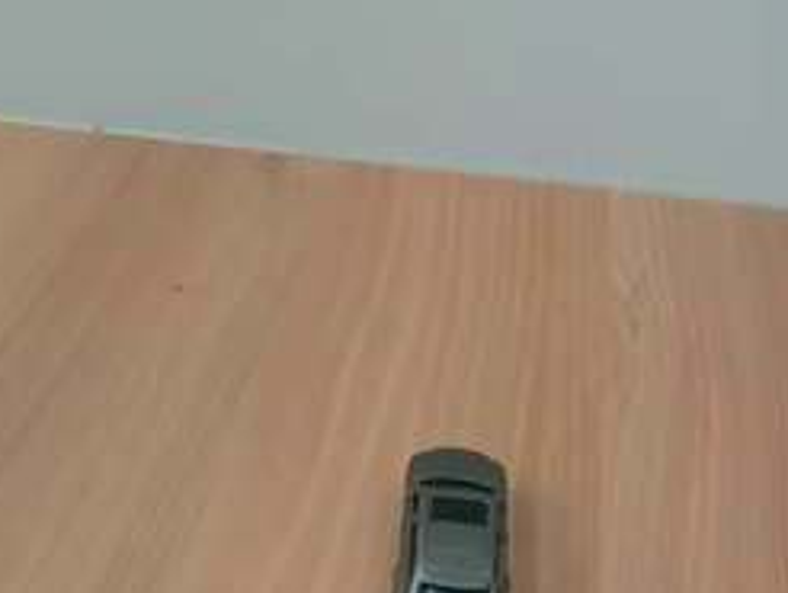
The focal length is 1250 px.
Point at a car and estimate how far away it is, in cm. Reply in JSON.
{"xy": [456, 498], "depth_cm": 30.0}
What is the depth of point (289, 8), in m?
0.451
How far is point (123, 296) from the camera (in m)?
0.394
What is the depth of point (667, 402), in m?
0.376
